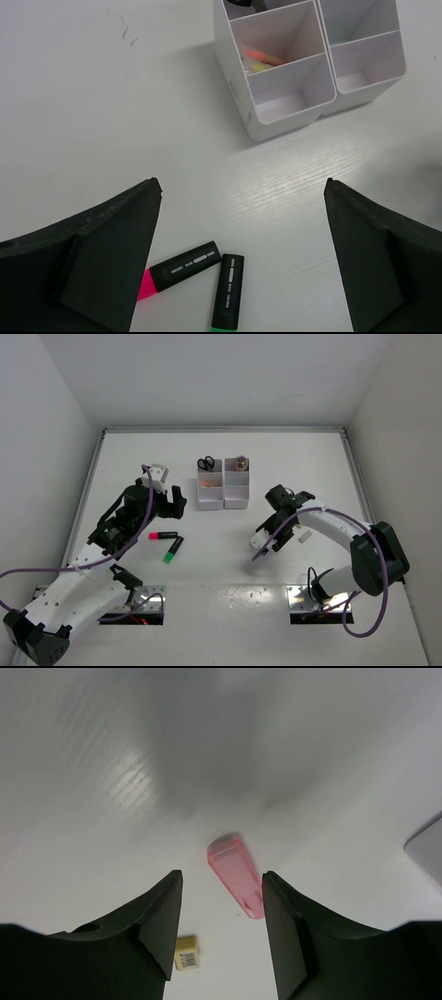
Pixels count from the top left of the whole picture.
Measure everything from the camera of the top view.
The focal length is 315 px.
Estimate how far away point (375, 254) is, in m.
0.09
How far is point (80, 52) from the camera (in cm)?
39.2
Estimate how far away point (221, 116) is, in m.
0.40
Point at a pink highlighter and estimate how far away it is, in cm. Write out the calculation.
Pixel: (176, 268)
Edges: (170, 258), (180, 281)
Size in pixels = √((180 - 170)² + (281 - 258)²) = 25 px
Actual size ≈ 2.6 cm
Distance from the camera = focal length × actual size / size in pixels = 315 × 2.6 / 25 = 32.8 cm
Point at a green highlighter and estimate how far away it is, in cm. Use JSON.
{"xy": [227, 292], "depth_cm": 32.8}
